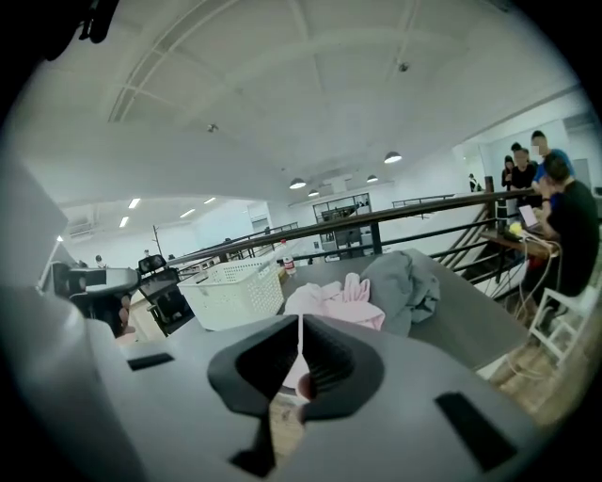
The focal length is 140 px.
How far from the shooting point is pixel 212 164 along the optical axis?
2756 mm

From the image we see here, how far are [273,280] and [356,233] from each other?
28.824 feet

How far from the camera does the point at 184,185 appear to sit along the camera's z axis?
2230mm

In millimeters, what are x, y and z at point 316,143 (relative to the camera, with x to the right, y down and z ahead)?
(447, -3160, 3910)

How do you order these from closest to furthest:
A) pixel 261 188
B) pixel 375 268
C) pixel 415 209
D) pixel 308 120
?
1. pixel 375 268
2. pixel 415 209
3. pixel 308 120
4. pixel 261 188

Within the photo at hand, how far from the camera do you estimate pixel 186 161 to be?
2159 mm

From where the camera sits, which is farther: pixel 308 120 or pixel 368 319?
pixel 308 120

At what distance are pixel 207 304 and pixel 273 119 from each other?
3.874 meters

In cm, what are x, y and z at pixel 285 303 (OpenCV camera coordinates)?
(-7.3, 25.9, 58.9)

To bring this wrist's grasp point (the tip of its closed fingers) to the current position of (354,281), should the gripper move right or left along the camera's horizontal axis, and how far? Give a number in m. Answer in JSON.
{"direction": "right", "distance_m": 0.156}

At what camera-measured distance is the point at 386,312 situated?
28.2 cm

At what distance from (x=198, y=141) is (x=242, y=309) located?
3730 millimetres

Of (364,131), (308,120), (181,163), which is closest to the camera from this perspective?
(181,163)

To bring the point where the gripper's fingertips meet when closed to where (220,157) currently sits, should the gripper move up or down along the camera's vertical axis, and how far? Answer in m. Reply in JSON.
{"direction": "up", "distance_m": 2.211}

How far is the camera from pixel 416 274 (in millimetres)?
323

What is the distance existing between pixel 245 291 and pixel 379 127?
516.6 cm

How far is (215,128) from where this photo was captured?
5.539 feet

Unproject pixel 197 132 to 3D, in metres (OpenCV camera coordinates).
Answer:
(-2.279, -2.426, 2.179)

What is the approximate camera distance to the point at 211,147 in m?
2.620

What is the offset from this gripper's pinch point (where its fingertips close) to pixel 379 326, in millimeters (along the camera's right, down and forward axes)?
(180, 131, 163)

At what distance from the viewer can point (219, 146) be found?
2824 millimetres

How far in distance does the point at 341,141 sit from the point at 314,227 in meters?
4.417

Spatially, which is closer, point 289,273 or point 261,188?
point 289,273

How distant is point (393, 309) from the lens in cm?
27.8

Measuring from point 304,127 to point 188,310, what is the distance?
14.731 feet

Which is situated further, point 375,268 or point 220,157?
point 220,157

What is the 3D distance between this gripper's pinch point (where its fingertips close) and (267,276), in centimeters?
40.5
